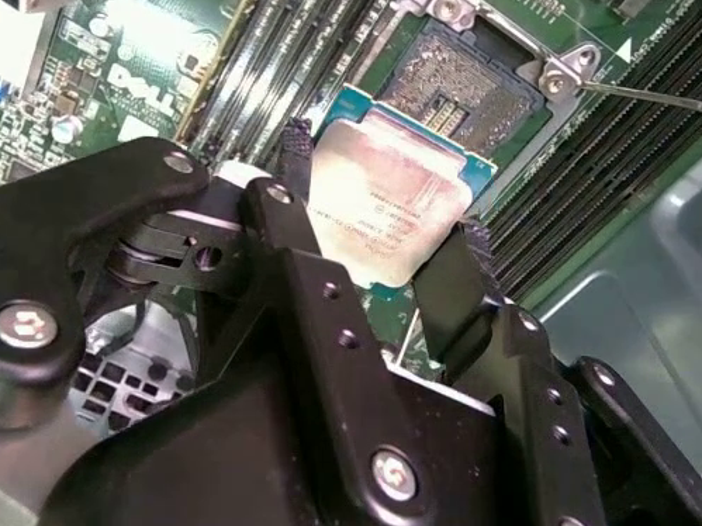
Prompt: Could you figure out which of the cpu near (387, 197) and the point at (393, 37) is farther away? Answer in a sentence.
Response: The point at (393, 37) lies farther out.

Prompt: which one is more distant the point at (249, 481) or the point at (166, 76)
Tell me briefly.
Response: the point at (166, 76)

Prompt: How much farther than the point at (293, 262) is the point at (87, 73) from the camera (centimeters)? Tell me briefly.
Response: 11.5 centimeters more distance.

